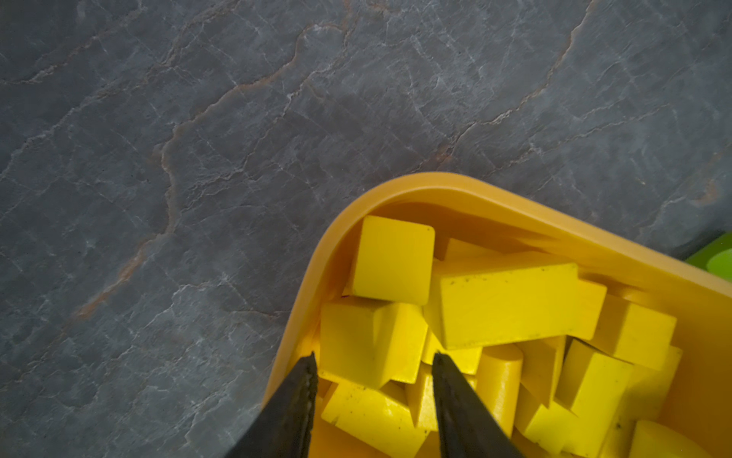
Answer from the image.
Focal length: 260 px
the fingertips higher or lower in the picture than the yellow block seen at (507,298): lower
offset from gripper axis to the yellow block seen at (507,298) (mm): 55 right, then 18 up
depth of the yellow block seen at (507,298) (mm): 102
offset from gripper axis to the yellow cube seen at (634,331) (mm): 142 right, then 21 down
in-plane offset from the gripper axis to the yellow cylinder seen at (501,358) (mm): 69 right, then 30 down
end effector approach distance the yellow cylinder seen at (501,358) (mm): 28
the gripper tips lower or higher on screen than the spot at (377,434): higher
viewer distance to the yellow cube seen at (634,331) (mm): 137
